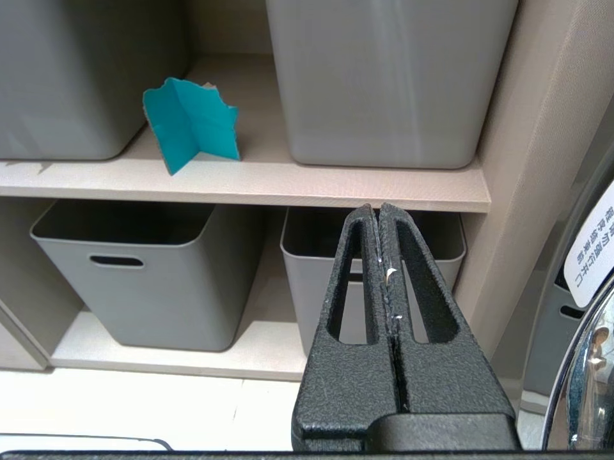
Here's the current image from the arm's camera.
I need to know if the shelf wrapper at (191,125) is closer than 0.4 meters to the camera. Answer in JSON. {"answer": false}
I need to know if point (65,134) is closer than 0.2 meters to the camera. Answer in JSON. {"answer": false}
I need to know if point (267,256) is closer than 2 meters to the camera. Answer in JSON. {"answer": true}
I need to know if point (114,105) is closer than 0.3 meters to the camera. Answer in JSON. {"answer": false}
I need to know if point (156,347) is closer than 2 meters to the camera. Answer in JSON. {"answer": true}
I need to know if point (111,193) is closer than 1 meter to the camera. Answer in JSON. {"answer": true}
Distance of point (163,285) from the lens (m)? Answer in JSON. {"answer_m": 0.664}
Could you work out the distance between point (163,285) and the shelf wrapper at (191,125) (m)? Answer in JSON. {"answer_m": 0.260}
